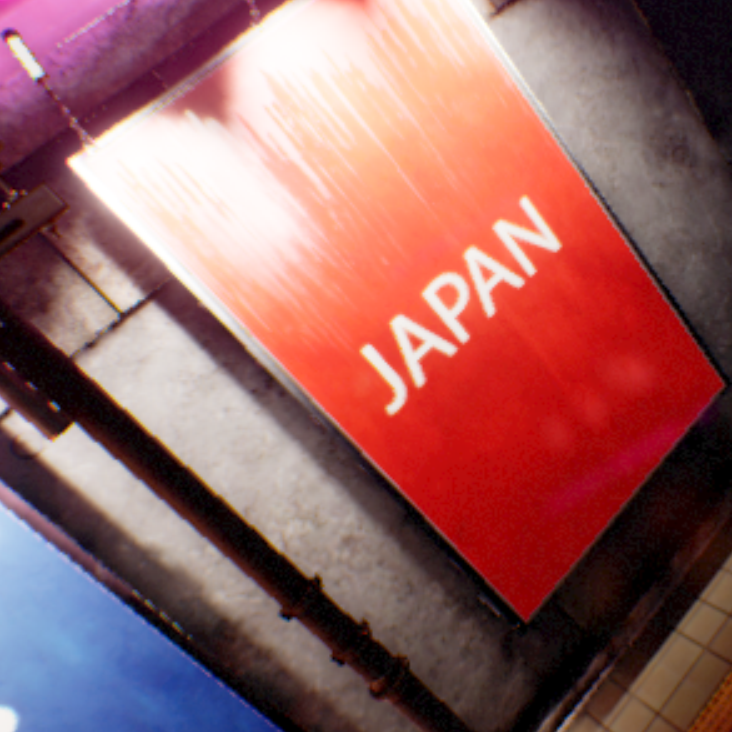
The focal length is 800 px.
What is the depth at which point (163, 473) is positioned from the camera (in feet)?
14.4

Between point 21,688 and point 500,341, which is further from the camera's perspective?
point 500,341

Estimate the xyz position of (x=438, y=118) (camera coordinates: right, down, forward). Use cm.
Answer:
(52, -171, 546)

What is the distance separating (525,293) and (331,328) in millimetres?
1467

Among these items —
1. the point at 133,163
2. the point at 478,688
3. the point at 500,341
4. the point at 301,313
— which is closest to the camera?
the point at 133,163

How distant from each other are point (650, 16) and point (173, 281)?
4.61 meters

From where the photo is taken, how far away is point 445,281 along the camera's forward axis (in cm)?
559

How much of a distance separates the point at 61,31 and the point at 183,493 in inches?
131

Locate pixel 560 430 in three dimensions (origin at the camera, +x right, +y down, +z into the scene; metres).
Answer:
(1.51, 0.49, 5.97)

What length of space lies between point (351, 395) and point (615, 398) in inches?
84.3

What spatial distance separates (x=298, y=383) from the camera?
5.37 metres

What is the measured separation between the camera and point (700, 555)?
23.1ft

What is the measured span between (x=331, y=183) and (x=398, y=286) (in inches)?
31.6

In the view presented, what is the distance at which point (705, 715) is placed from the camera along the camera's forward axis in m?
5.81

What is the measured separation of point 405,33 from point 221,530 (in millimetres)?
3363

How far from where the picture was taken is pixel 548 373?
589 centimetres

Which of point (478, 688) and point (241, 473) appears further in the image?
point (478, 688)

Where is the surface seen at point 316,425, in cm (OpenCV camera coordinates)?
(-32, 43, 613)

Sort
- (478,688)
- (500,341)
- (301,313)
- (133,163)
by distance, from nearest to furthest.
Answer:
(133,163) < (301,313) < (500,341) < (478,688)

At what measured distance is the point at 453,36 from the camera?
17.8 ft

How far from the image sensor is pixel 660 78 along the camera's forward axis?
264 inches

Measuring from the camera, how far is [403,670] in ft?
16.0

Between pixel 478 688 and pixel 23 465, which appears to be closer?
pixel 23 465
